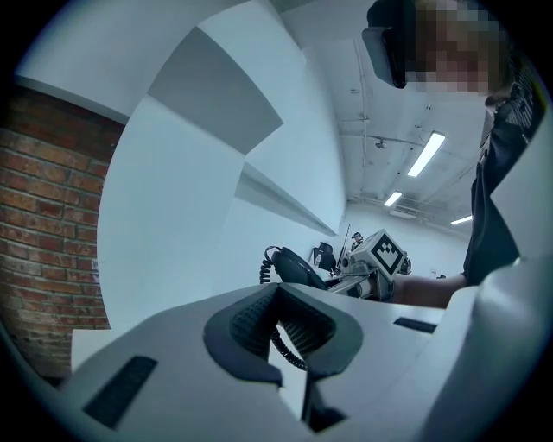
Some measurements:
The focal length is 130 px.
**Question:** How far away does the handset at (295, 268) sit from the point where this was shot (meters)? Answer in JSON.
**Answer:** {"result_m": 0.173}

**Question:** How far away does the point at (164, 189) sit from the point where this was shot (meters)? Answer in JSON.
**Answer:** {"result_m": 0.244}

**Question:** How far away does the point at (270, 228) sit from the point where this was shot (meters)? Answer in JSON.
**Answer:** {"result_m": 0.893}

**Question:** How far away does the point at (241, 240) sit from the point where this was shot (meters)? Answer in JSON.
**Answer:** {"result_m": 0.695}

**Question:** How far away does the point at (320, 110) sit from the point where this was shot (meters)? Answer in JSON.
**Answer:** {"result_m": 0.929}

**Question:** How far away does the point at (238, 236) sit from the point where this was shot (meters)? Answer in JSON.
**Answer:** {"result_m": 0.667}

